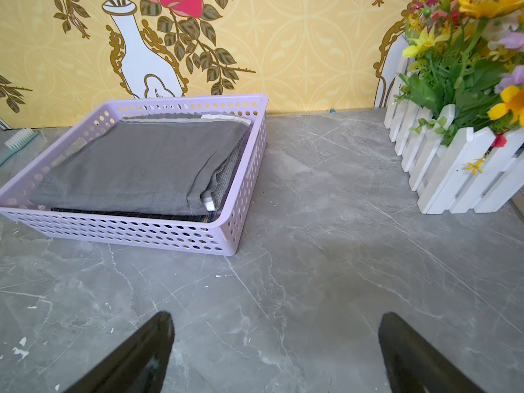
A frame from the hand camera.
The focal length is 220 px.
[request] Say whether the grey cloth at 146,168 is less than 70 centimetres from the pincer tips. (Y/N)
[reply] Y
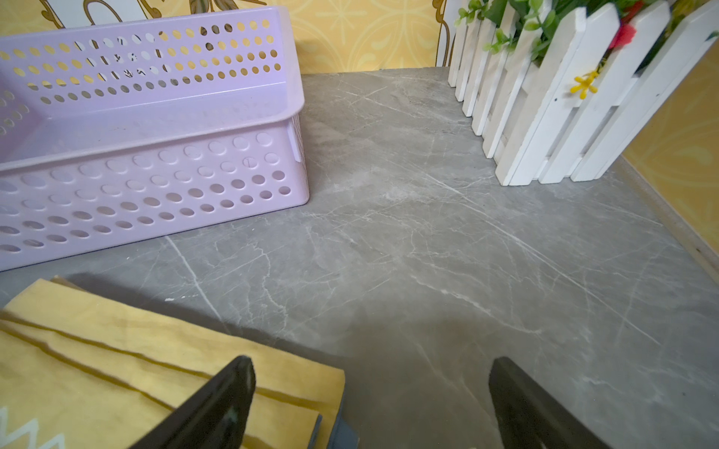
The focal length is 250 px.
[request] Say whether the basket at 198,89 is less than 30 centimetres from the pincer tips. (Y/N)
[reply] N
